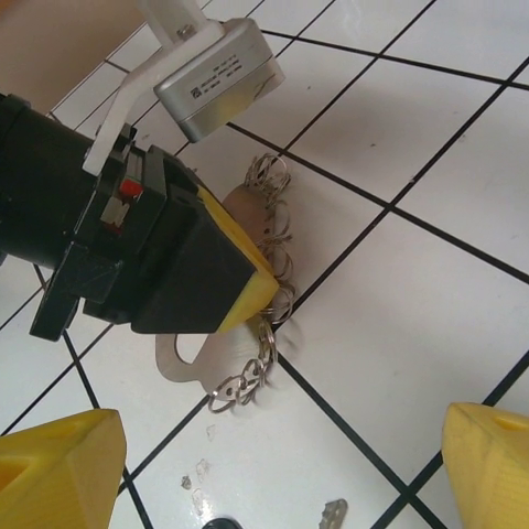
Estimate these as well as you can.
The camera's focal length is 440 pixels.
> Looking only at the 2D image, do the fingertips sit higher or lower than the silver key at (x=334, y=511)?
higher
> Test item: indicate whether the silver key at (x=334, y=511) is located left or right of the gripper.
right
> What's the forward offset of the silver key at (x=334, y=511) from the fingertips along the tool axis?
0.043m
